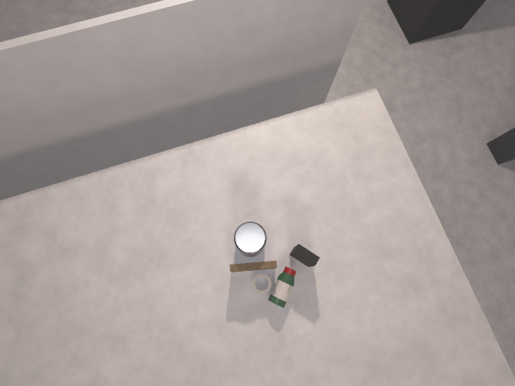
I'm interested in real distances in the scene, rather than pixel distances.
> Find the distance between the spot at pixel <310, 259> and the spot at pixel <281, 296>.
0.11 metres
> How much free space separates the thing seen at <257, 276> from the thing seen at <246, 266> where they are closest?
0.01 metres
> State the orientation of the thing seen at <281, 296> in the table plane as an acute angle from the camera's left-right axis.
65 degrees
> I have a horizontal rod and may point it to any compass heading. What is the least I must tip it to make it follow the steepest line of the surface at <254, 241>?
0 degrees
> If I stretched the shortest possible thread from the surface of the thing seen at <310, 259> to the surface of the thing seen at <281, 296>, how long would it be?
0.03 metres
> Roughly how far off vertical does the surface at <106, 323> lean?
90 degrees
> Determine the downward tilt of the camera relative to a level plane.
76 degrees
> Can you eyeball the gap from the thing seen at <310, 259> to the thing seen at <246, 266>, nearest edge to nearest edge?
0.04 metres
